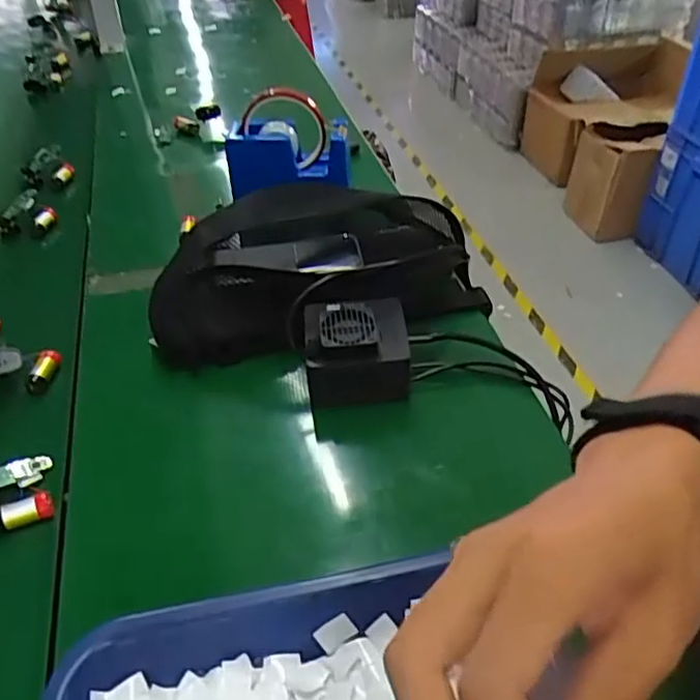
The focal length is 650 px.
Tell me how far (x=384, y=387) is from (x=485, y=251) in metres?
1.599

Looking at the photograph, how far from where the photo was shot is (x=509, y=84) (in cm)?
252.0

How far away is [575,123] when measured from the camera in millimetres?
2194

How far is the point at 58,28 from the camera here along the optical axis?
1262 millimetres

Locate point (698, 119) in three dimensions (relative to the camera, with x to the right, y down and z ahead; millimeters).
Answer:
(910, -601, 1684)

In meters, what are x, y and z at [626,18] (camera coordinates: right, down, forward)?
(1.017, -1.218, 2.369)

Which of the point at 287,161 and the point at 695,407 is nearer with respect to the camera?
the point at 695,407

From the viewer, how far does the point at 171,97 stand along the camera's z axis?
983 mm

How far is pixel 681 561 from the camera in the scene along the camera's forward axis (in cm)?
21.0

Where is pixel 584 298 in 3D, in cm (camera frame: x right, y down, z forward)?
(66.0, -14.4, 181.4)

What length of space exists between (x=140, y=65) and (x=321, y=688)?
0.982 m

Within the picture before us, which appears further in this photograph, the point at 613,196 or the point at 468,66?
the point at 468,66

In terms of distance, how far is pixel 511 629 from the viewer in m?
0.182

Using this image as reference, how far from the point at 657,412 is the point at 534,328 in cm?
151.6

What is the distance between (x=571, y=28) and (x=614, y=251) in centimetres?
84.6

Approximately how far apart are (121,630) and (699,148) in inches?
73.14

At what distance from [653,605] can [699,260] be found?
1822 mm

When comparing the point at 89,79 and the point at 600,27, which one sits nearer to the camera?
the point at 89,79

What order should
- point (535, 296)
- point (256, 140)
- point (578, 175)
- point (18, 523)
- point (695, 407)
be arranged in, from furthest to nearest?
point (578, 175) > point (535, 296) > point (256, 140) > point (18, 523) > point (695, 407)

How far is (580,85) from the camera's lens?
222.4 cm

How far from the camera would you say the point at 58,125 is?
3.339ft

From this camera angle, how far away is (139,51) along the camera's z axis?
3.415 ft

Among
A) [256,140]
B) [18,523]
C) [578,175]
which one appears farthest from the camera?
[578,175]
